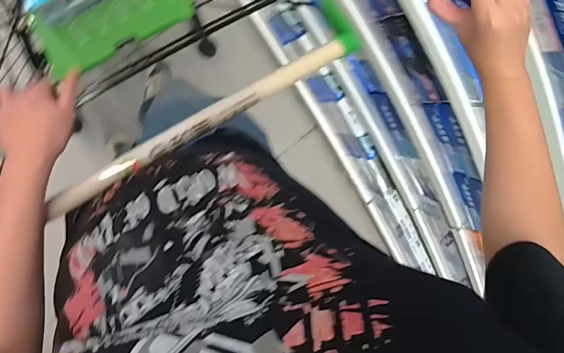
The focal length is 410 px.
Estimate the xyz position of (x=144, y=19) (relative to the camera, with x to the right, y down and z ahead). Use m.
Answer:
(-0.227, -0.263, 0.628)

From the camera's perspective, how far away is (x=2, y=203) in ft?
1.177

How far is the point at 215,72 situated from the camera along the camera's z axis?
4.118 feet

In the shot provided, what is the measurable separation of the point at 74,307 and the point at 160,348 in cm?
11.9

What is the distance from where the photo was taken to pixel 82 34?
1.943 ft

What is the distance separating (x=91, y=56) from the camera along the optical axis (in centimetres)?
60.2

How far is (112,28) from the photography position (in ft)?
2.001

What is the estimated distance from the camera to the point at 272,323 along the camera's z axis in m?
0.243

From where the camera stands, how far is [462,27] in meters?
0.367

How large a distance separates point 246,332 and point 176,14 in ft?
1.895

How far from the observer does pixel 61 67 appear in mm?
587

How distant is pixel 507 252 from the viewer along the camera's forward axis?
346mm

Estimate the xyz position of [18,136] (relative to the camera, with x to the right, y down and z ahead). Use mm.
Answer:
(-289, -39, 388)

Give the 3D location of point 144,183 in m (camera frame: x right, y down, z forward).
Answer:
(-0.130, 0.008, 0.379)
